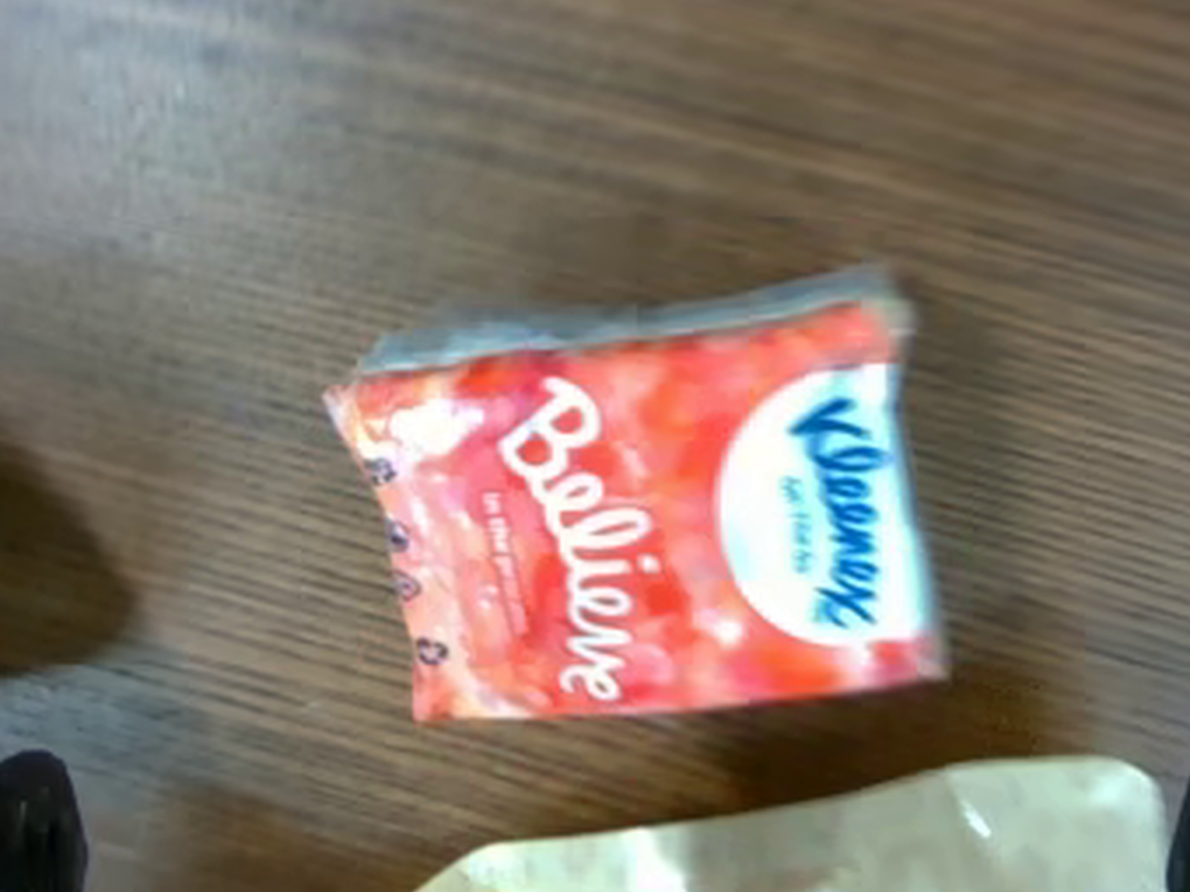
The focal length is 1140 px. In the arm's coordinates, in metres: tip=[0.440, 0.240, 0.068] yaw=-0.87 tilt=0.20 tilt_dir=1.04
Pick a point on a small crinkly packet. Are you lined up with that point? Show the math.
Small crinkly packet: at (631, 463)
Spot straight below the gripper: (651, 596)
Error right in the picture ~ -0.002 m
Error up in the picture ~ 0.018 m
Picture right, in the arm's axes = (cos(yaw), sin(yaw)) = (cos(-0.87), sin(-0.87)) = (0.645, -0.764)
Picture up, in the arm's axes = (-sin(yaw), cos(yaw)) = (0.764, 0.645)
Move = error right * picture right + error up * picture up = -0.002 * (0.645, -0.764) + 0.018 * (0.764, 0.645) = (0.012, 0.013) m
New position = tip + move = (0.440, 0.240) + (0.012, 0.013) = (0.452, 0.253) m
Length of the move = sqrt(0.012**2 + 0.013**2) = 0.018 m
Lined up (within 0.02 m)? 0.018 < 0.02, so yes
